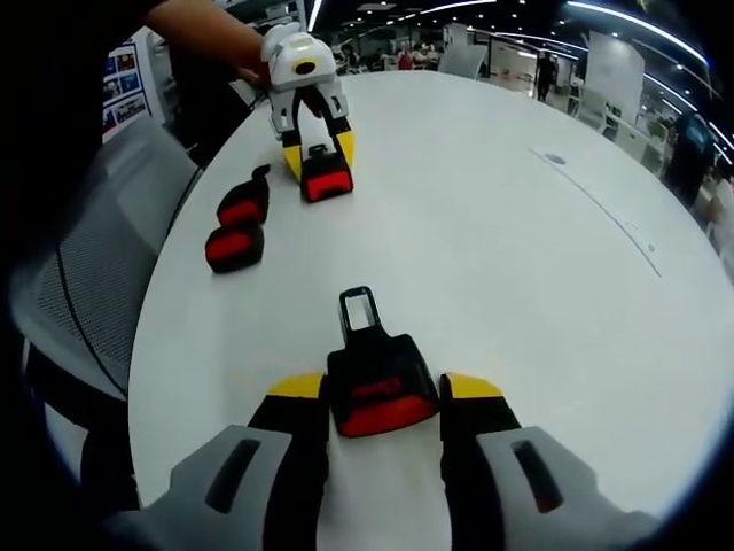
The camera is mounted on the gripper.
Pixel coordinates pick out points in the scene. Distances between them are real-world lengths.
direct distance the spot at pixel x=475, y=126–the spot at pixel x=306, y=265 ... 0.44 m
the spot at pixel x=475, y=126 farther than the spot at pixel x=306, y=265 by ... 0.21 m
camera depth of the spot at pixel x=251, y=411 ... 0.12 m
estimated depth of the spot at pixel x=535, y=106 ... 0.62 m
